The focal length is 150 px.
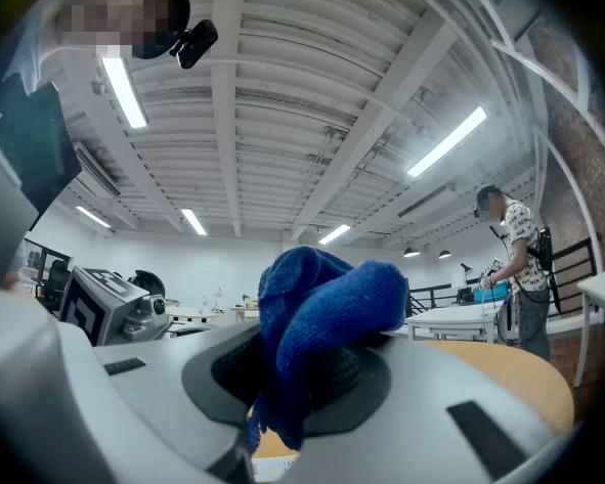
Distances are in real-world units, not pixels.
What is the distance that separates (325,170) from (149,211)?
4.108m

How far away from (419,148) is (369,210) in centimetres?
175.5

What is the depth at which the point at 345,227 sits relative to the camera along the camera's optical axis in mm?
2991

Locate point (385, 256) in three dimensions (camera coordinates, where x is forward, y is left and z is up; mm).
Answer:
(4540, -2581, -448)

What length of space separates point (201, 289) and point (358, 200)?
4.055 m

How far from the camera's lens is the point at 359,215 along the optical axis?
3619 millimetres

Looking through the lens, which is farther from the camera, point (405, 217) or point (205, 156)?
point (405, 217)

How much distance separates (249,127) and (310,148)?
834 mm

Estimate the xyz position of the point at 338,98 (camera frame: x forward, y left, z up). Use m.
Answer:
(1.271, -0.403, 1.510)

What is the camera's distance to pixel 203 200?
2773 mm

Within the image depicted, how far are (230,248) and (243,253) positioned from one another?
13.30 inches

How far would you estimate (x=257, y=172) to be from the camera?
2.223m

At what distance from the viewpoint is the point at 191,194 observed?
2593mm

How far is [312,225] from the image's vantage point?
155.11 inches

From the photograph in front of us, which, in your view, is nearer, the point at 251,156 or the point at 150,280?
the point at 150,280

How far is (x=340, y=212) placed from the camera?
349.5 centimetres

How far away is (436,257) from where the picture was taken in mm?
3977

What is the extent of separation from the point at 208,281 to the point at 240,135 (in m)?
3.171

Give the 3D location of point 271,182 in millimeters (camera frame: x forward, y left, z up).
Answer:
(2474, 511, 1004)

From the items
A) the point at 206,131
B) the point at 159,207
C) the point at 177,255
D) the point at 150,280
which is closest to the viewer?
the point at 150,280

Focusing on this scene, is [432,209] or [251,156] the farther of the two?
[432,209]

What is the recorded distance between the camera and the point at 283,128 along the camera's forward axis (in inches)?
62.13

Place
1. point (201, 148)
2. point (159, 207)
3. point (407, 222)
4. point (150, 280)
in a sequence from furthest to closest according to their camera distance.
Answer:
point (407, 222) > point (159, 207) > point (201, 148) > point (150, 280)
